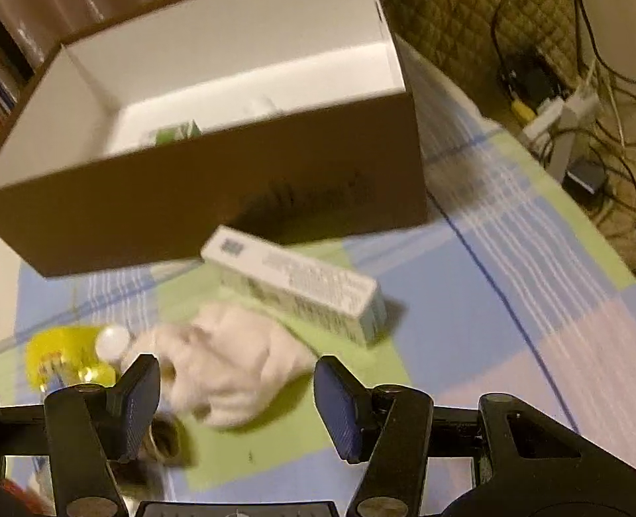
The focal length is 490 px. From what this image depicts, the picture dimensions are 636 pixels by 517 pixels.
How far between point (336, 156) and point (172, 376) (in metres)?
0.164

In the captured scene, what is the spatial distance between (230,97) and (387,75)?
0.165 meters

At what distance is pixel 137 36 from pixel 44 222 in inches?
9.62

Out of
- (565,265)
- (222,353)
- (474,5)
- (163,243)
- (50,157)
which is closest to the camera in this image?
(222,353)

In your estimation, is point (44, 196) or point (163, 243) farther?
point (163, 243)

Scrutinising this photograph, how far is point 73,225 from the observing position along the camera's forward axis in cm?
34.3

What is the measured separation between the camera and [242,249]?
32.8 centimetres

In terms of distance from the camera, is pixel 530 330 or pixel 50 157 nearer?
pixel 530 330

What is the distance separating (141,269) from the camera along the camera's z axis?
0.390m

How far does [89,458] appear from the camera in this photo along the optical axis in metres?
0.066

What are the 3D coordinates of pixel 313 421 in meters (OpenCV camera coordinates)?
(-0.001, 0.097, 0.285)

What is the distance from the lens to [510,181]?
0.353 m

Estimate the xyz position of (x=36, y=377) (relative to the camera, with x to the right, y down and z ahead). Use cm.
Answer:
(-20.7, 9.2, 32.2)

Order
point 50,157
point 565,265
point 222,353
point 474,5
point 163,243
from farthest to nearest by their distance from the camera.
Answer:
point 474,5, point 50,157, point 163,243, point 565,265, point 222,353

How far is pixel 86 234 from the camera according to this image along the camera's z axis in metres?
0.354

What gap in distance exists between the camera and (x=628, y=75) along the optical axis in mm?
711

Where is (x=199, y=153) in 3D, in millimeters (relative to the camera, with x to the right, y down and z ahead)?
(-70, -63, 286)

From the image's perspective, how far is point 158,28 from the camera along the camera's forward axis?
1.501ft

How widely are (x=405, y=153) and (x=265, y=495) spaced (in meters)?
0.216

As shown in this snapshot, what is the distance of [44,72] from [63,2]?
1161 mm

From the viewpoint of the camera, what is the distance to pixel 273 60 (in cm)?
50.1

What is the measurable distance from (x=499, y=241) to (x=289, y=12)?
30.2 centimetres

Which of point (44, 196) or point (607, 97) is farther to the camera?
point (607, 97)
